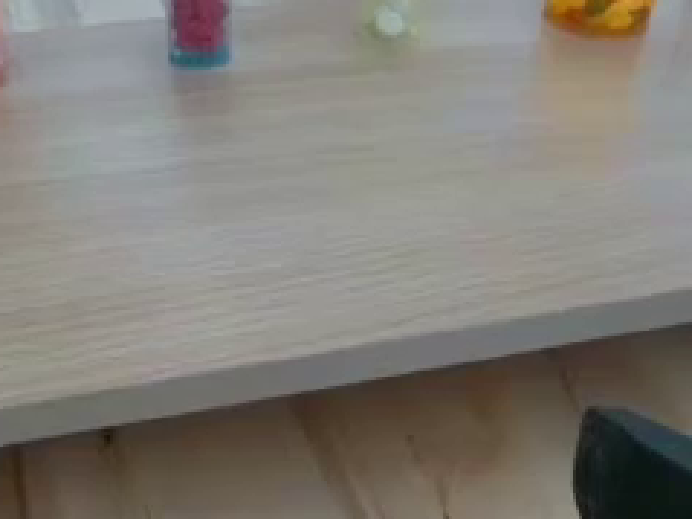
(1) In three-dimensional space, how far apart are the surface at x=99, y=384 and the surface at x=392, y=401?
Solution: About 0.098m
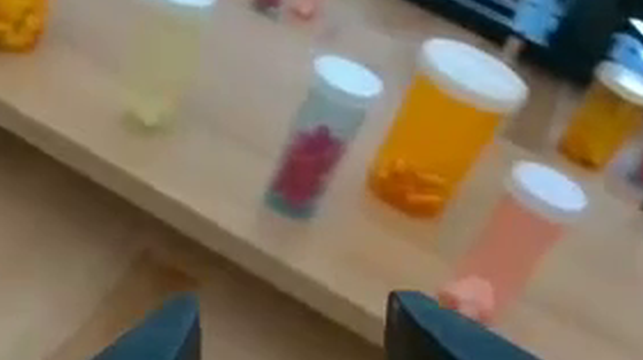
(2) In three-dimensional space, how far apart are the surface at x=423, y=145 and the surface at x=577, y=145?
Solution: About 0.283m
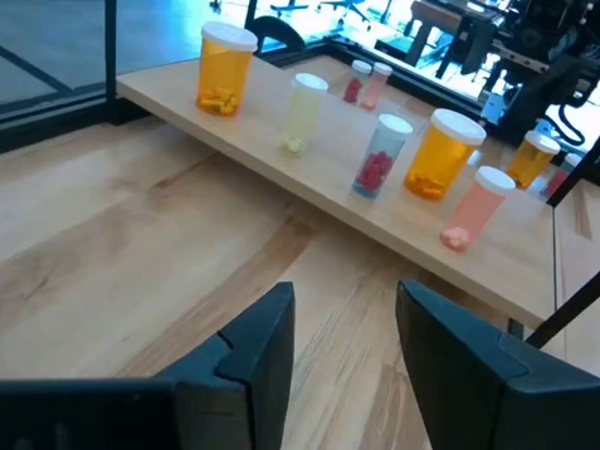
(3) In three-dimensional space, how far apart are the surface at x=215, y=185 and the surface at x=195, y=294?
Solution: About 0.122m
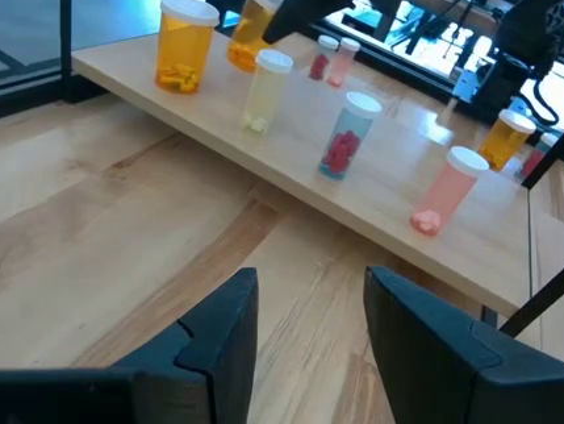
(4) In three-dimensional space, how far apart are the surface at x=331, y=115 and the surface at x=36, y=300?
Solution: About 0.295m
